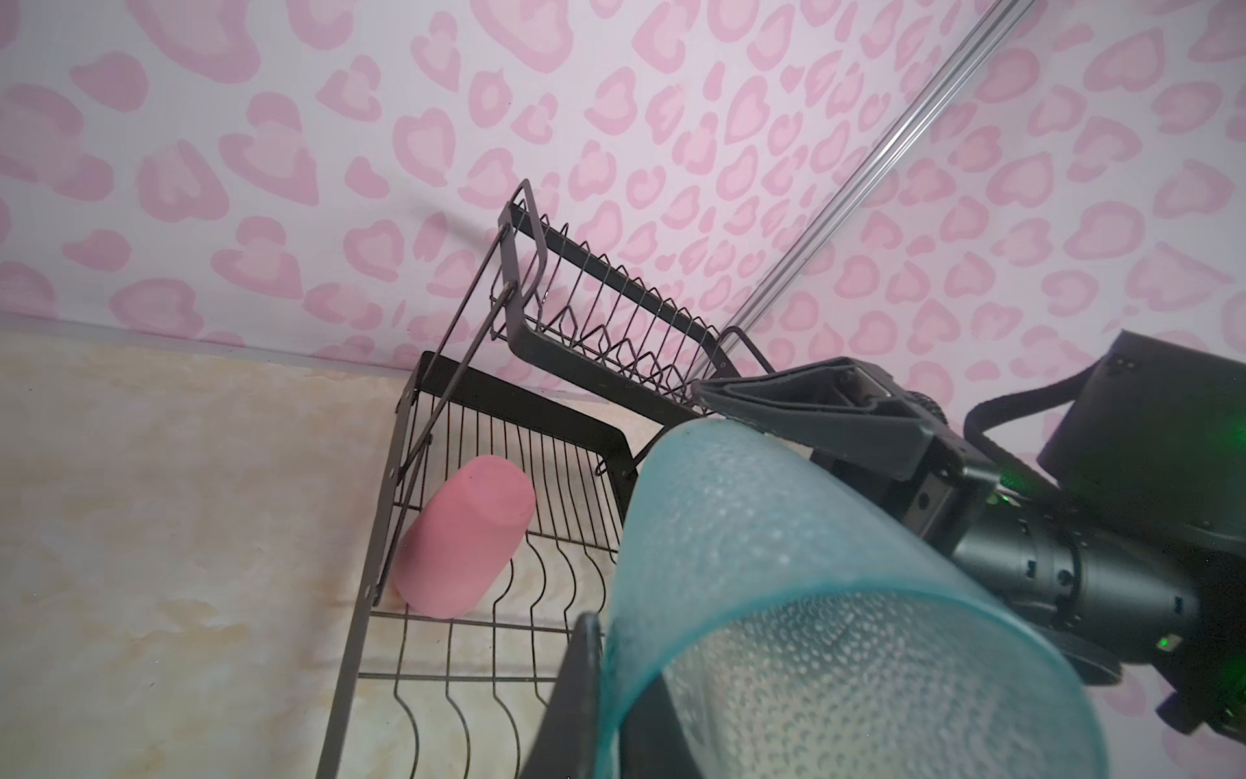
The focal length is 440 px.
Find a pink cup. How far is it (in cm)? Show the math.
Pixel: (461, 542)
Endpoints: (424, 508), (505, 566)
Span in the image = √((505 - 424)² + (566 - 508)²) = 100 px
Actual span ≈ 7.0 cm
Distance = focal length · actual span / span in the image = 440 · 7.0 / 100 = 30.8 cm
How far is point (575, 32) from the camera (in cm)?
40.8
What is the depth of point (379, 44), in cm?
34.5
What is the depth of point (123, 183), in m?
0.323
